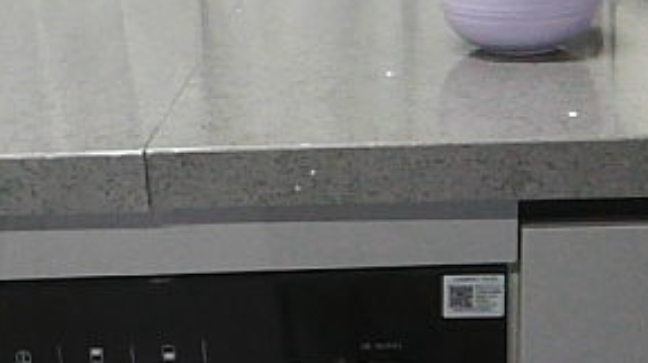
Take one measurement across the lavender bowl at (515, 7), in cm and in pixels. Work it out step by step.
Actual size: about 11.5 cm
Edges: (442, 7), (597, 7)
Apparent size = 597 - 442 = 155 px
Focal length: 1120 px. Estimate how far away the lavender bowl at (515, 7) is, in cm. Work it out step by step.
Distance from the camera = focal length * actual size / apparent size = 1120 * 11.5 / 155 = 83.1 cm
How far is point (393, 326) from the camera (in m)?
0.732
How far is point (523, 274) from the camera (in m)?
0.714
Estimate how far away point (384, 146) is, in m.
0.674
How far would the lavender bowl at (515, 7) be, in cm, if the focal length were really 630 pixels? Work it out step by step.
Distance from the camera = focal length * actual size / apparent size = 630 * 11.5 / 155 = 46.7 cm
